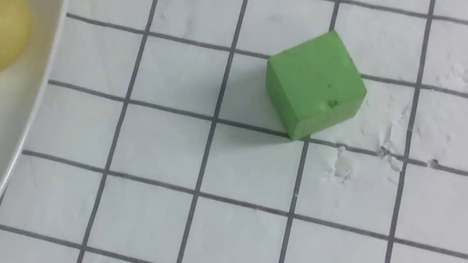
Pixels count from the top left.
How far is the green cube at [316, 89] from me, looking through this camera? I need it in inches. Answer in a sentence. The z-distance from the camera to the green cube at [316, 89] is 10.5 in.
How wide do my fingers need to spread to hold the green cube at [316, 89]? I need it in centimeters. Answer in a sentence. The real width of the green cube at [316, 89] is roughly 4.2 cm.
